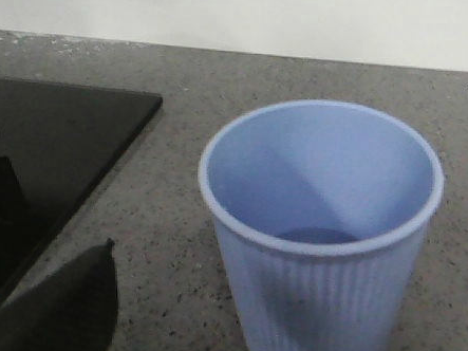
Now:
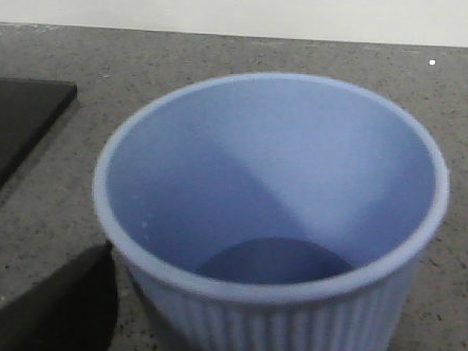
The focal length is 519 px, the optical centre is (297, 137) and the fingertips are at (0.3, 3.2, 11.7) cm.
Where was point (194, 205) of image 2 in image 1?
[261, 197]
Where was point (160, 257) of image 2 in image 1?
[245, 224]
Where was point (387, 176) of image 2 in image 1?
[402, 182]
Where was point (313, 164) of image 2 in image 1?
[349, 172]
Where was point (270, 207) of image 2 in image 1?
[316, 203]
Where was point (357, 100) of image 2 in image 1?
[384, 125]
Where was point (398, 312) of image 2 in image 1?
[404, 277]
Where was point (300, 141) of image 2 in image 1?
[340, 153]
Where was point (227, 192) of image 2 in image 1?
[284, 190]
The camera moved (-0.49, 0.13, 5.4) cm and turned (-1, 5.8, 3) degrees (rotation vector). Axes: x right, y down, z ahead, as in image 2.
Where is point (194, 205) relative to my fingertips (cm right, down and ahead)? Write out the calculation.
In image 1: (261, 197)
Lens distortion: small, but the parallax is too slight for a reliable depth
Estimated depth ≈ 16.0 cm
Right of the camera = (x - centre x) · depth / focal length = (194 - 297) · 16.0 / 519 = -3.2 cm
Down from the camera = (y - centre y) · depth / focal length = (205 - 137) · 16.0 / 519 = 2.1 cm
From the fingertips = (right, down, depth) - fingertips = (-3.2, 2.1, 16.0) - (0.3, 3.2, 11.7) = (-3.5, -1.1, 4.3) cm
If I closed now, would that point be between the fingertips? no
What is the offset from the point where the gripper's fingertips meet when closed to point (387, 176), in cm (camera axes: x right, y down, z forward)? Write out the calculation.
In image 1: (402, 182)
Lens distortion: small
Without the rotation = (402, 182) rotated by (1, -5.8, -3) degrees = (350, 168)
Disparity in x = 350 - 387 = -37 px
Pixels from centre = 350 - 297 = 53 px
Depth = (focal length · move right - pixels from centre · move ahead) / disparity = (519 · (-0.49) - 53 · 5.4) / (-37) = (-254.31 - 286.2) / (-37) = -540.51 / (-37) = 14.6 cm
Right of the camera = (x - centre x) · depth / focal length = (387 - 297) · 14.6 / 519 = 2.5 cm
Down from the camera = (y - centre y) · depth / focal length = (176 - 137) · 14.6 / 519 = 1.1 cm
From the fingertips = (right, down, depth) - fingertips = (2.5, 1.1, 14.6) - (0.3, 3.2, 11.7) = (2.2, -2.1, 2.9) cm
If I closed now, would that point be between the fingertips? no
